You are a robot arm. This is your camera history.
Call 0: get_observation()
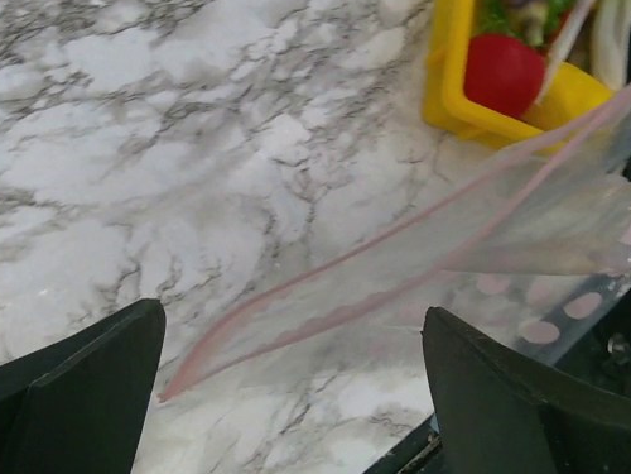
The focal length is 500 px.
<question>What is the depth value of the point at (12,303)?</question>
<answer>about 0.303 metres</answer>
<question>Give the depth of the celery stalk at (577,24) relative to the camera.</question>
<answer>about 0.444 metres</answer>
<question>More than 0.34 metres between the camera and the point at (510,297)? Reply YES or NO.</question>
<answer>YES</answer>
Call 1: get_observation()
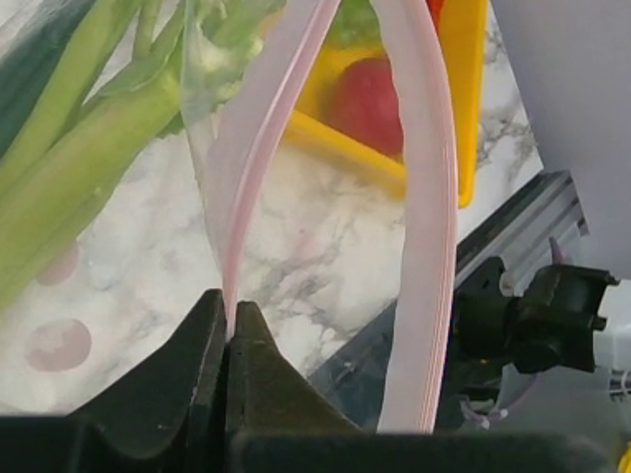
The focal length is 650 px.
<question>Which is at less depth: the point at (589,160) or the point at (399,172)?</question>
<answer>the point at (399,172)</answer>
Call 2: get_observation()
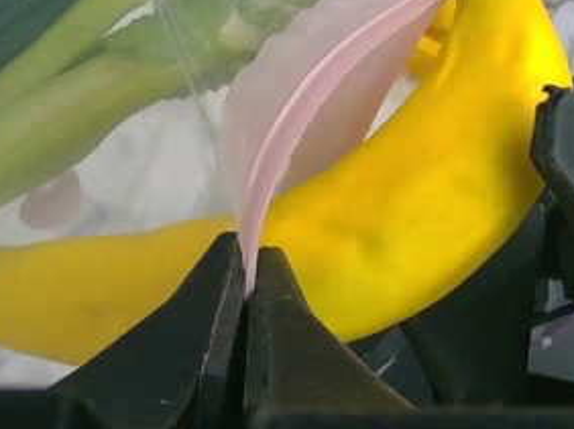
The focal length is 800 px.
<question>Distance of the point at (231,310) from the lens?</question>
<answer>about 0.107 metres</answer>
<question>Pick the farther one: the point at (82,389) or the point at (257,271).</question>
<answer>the point at (257,271)</answer>
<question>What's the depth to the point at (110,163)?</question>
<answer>about 0.456 metres</answer>
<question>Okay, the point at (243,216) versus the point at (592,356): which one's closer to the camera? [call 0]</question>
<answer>the point at (243,216)</answer>
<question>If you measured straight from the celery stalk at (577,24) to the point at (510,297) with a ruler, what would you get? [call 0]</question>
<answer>about 0.249 metres</answer>
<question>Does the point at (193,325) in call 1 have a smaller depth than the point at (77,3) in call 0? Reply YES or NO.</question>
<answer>YES</answer>
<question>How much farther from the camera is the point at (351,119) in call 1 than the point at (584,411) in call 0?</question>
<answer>0.452 metres</answer>
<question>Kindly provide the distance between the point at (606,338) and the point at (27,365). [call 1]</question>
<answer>about 0.439 metres</answer>
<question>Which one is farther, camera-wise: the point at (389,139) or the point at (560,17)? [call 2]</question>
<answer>the point at (560,17)</answer>
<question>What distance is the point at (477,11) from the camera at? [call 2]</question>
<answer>about 0.158 metres</answer>
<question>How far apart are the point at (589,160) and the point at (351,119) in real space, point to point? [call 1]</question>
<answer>about 0.444 metres</answer>
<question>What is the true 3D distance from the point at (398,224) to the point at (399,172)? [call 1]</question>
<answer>about 0.100 metres</answer>
